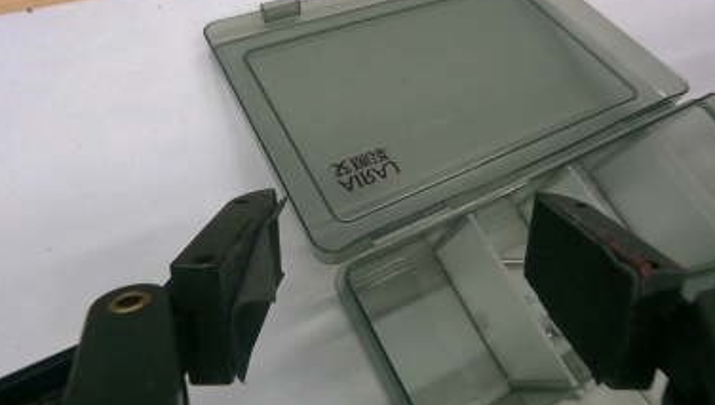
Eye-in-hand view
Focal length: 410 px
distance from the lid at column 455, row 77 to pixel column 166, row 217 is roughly 157 mm
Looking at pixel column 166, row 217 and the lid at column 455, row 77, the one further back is the lid at column 455, row 77.
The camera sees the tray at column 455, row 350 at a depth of 164 mm.
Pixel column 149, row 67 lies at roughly 194 mm from the camera.
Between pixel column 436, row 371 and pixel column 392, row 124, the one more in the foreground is pixel column 436, row 371.
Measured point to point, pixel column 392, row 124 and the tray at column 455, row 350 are 105 mm apart.
